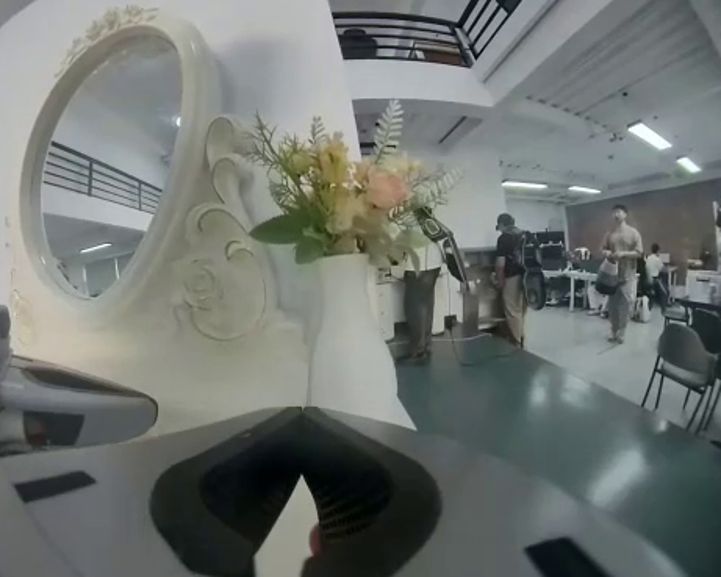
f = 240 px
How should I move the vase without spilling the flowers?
Grip its body gently, keep it upright.

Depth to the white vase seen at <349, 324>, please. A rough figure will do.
approx. 242 millimeters

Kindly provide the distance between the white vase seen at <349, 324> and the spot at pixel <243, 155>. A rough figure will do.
approx. 259 millimeters

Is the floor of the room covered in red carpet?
No, it isn't.

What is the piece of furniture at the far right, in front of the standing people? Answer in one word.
Chair

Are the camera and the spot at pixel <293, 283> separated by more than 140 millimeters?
yes

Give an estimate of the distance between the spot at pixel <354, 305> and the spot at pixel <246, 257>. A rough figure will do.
approx. 148 millimeters

